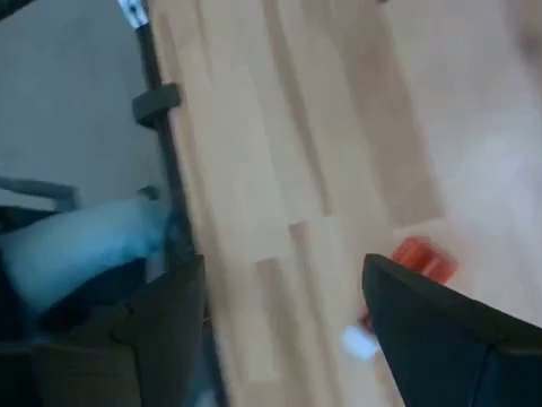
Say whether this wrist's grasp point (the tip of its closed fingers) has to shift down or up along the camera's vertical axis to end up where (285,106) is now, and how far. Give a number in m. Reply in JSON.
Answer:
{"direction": "up", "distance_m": 0.115}

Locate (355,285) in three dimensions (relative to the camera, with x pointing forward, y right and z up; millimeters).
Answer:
(334, 75, -73)

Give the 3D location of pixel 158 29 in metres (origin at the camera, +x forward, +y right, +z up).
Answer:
(0.418, -0.130, 0.201)

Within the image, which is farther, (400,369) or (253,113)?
(253,113)

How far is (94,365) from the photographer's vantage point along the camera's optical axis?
4.4cm

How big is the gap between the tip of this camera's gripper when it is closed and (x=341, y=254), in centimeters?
23.9

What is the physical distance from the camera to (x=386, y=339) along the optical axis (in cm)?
9.3

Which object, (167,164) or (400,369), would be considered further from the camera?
(167,164)

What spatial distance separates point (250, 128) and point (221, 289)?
0.166 meters

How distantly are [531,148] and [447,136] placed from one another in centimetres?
6.2

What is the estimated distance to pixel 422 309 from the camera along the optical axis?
0.077 meters

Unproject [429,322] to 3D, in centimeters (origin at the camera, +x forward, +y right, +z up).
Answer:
(7.5, 3.2, -2.4)

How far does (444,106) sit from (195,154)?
9.51 inches

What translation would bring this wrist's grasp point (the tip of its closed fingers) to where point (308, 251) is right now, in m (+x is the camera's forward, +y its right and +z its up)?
(0.238, 0.031, -0.026)

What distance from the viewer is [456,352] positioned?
67 millimetres

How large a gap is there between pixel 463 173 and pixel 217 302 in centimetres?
25.5

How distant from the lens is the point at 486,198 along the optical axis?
0.313m

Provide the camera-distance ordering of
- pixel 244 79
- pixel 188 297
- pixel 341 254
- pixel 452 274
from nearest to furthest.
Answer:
pixel 188 297 → pixel 452 274 → pixel 341 254 → pixel 244 79

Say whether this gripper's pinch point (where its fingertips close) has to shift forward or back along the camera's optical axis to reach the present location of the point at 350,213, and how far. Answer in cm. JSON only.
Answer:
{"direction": "forward", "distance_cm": 23.1}

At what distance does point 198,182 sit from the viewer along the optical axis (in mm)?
386

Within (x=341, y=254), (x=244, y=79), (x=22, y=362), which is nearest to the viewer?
(x=22, y=362)

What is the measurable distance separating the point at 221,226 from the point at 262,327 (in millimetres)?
106

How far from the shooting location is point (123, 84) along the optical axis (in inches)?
17.33

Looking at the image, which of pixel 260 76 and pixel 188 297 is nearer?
pixel 188 297

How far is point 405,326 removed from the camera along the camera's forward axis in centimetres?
8.4

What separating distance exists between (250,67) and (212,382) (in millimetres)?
323

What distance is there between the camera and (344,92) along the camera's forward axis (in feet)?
1.156
